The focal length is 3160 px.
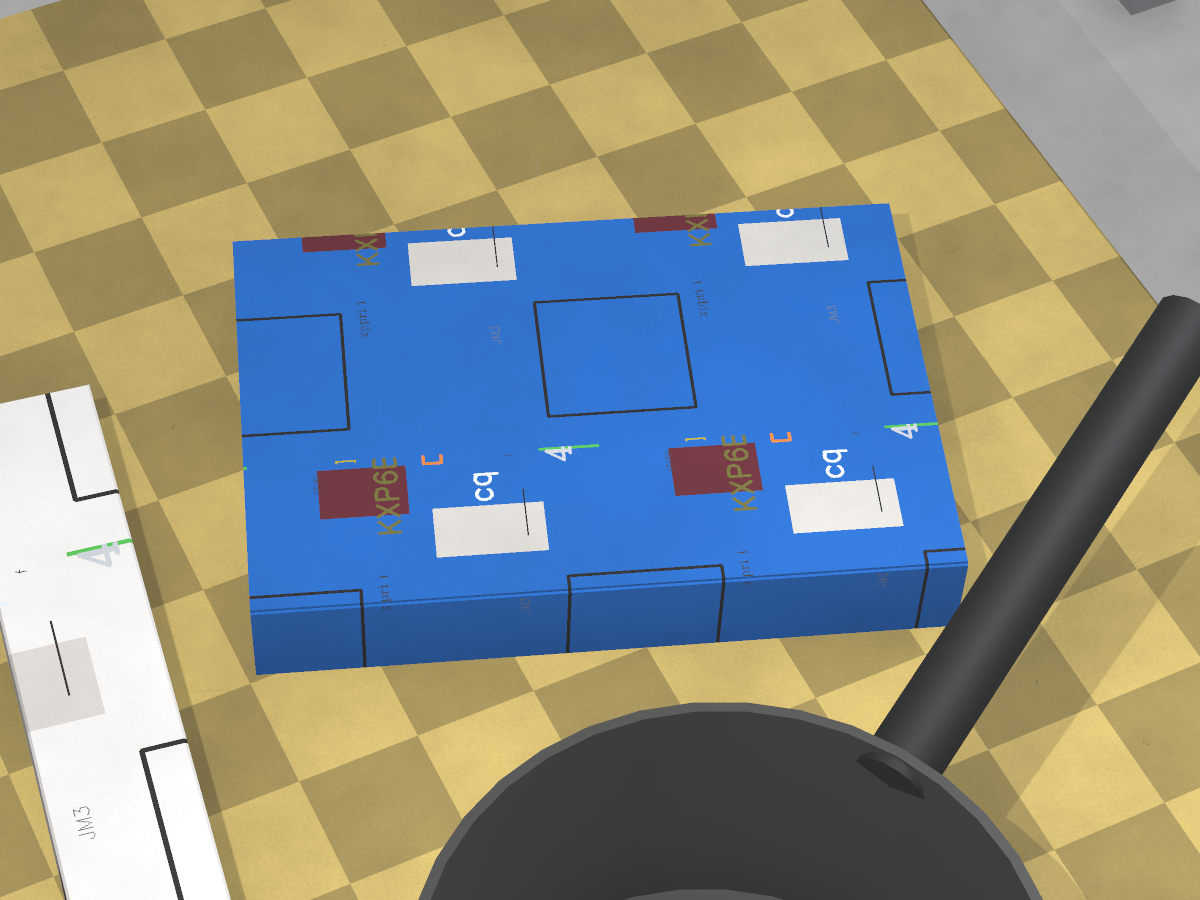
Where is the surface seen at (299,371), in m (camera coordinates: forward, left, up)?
(1.010, 0.096, 0.025)

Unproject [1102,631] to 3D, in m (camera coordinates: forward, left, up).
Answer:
(0.997, -0.159, -0.057)

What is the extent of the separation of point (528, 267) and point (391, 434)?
0.083 m

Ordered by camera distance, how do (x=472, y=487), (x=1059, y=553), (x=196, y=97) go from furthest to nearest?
1. (x=196, y=97)
2. (x=472, y=487)
3. (x=1059, y=553)

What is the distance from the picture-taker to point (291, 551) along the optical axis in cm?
96.6

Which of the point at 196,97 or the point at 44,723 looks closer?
the point at 44,723

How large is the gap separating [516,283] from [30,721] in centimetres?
22.4

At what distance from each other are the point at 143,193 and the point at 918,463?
0.295 meters

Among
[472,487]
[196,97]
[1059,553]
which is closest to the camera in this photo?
[1059,553]

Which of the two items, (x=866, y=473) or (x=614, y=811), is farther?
(x=866, y=473)

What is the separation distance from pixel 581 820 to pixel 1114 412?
0.191 metres

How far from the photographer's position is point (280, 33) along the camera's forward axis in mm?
1151

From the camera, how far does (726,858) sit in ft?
3.010

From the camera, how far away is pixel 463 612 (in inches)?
37.89

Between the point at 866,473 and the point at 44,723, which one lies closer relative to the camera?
the point at 44,723

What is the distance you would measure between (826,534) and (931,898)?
137 millimetres

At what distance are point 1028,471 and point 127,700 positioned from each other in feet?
1.008

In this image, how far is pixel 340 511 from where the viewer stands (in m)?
0.976

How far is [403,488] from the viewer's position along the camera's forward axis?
3.222 ft

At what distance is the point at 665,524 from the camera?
977 millimetres

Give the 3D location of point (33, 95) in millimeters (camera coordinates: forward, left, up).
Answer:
(1127, 202, 127)

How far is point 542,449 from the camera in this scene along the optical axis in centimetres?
99.3

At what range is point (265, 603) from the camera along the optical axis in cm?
95.3
